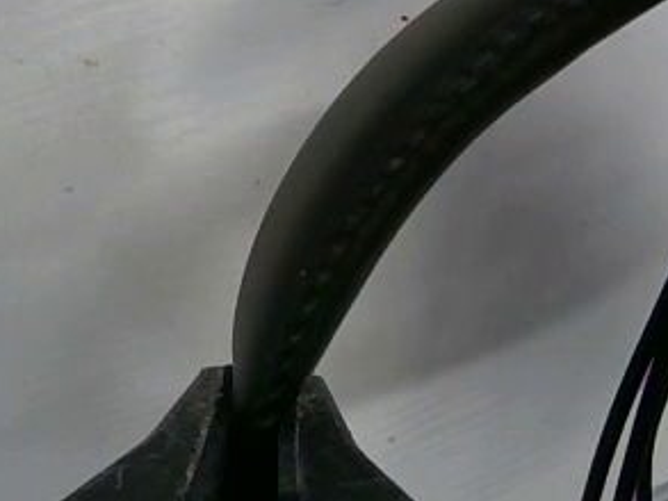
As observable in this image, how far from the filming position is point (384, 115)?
108 millimetres

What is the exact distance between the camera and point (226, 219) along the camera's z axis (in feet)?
0.714

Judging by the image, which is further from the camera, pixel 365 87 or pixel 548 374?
pixel 548 374

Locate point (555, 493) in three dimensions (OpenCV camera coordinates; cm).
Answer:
(7.5, 8.2, 30.1)

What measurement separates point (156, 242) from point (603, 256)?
134 millimetres

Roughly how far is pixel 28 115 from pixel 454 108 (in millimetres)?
117

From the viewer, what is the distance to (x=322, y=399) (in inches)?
4.97

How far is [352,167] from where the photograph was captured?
107mm

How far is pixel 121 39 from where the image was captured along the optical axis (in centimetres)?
19.3

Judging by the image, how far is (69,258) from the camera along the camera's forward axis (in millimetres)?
207

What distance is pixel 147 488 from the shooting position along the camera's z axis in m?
0.092

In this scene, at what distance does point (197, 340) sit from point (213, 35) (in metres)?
0.076

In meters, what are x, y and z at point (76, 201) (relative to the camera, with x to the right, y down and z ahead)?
(-0.059, -0.011, 0.202)

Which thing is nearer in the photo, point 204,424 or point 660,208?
point 204,424

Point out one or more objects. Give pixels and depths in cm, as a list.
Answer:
- thin arched headband (463, 12): 11.0 cm

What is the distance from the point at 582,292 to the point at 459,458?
2.50 inches

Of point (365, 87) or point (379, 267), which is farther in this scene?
point (379, 267)

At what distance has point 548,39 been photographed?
10.7cm
